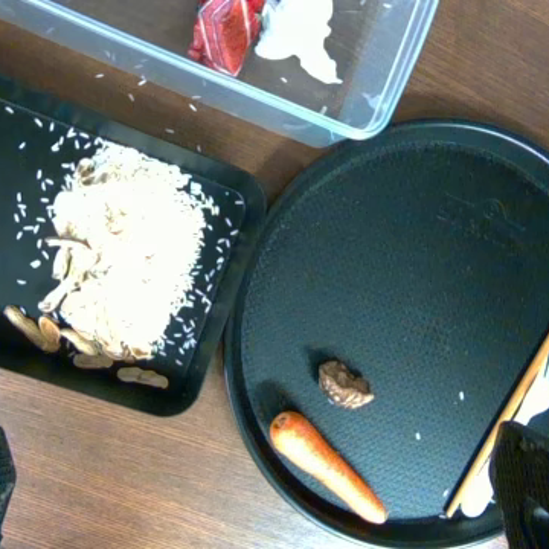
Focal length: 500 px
**Where does the carrot lie, in millimetres, relative to the point between the gripper's closed fingertips? Use camera axes x right, y down, z forward.**
(36, 98, 294)

**Assuming camera axes x right, y down, z forward, what's the position vector of the red wrapper with respect to the gripper fingertips, in millimetres?**
(-25, -221, 278)

**hey, could you tell me where the white tissue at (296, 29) is compared to the gripper's fingertips? i'd like x, y, z in millimetres, with the camera's axes being x right, y down, z forward.**
(33, -226, 290)

